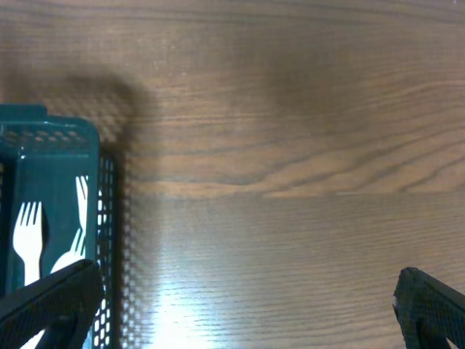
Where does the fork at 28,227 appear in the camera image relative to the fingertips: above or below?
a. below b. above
b
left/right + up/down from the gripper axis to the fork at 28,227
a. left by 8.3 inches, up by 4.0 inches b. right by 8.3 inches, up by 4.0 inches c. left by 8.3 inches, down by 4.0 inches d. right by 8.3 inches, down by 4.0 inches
c
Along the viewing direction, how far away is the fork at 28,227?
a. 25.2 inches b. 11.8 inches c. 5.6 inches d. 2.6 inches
b
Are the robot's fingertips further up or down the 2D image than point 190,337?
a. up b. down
a
